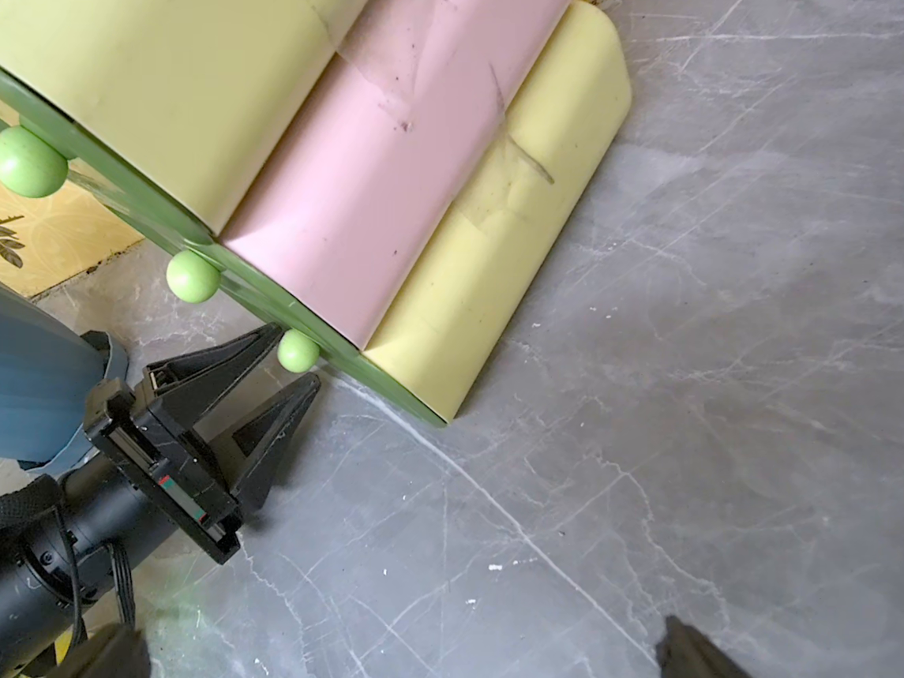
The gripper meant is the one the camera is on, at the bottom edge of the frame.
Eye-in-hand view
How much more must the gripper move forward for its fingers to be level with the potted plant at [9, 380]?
29.6 centimeters
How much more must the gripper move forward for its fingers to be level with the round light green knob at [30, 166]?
13.7 centimeters
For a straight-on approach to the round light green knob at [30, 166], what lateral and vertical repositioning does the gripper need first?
13.1 centimeters left; 5.7 centimeters up
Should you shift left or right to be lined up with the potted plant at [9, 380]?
left
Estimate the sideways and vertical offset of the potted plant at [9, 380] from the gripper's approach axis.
29.8 centimeters left; 11.8 centimeters down
